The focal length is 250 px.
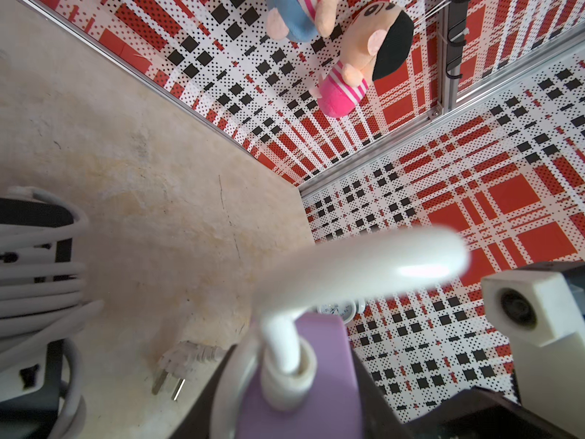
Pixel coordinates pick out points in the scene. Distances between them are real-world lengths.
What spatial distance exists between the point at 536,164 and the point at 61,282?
835 mm

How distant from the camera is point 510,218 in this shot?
0.58m

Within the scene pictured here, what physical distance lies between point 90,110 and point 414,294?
28.36 inches

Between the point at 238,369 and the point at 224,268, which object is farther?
the point at 224,268

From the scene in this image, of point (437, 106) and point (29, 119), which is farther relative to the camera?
point (437, 106)

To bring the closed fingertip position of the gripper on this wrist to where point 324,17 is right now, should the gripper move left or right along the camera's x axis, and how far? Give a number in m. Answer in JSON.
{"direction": "right", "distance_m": 0.037}

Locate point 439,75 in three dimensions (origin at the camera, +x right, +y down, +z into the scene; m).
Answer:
(0.334, -0.308, 0.565)

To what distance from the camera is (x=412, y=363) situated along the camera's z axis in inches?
24.30

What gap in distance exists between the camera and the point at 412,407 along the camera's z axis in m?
0.60

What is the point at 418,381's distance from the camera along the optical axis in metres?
0.61

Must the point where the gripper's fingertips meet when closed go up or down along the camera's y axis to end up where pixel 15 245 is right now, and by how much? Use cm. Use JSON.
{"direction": "up", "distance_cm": 3.6}

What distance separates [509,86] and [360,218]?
0.48 metres

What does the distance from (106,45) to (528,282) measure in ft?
1.75

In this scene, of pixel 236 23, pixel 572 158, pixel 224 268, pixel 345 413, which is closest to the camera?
pixel 345 413

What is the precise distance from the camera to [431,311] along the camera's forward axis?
2.028 feet

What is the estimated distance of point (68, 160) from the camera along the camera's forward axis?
234mm

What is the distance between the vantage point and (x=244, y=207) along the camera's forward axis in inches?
18.52

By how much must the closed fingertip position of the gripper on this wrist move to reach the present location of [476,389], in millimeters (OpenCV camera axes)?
(123, 56, 70)

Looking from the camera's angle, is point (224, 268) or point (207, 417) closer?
point (207, 417)

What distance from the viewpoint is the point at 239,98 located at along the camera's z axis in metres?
0.51

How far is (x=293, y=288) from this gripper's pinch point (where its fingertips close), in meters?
0.06

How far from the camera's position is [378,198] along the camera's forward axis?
2.413ft

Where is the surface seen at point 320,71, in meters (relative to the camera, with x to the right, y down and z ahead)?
(0.055, -0.280, 0.496)

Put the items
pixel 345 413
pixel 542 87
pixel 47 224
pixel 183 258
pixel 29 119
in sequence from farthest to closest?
1. pixel 542 87
2. pixel 183 258
3. pixel 29 119
4. pixel 47 224
5. pixel 345 413

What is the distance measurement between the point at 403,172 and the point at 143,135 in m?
0.65

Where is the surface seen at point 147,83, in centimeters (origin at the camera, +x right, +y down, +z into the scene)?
(-22.8, -19.9, 37.9)

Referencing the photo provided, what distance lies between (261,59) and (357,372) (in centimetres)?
49.6
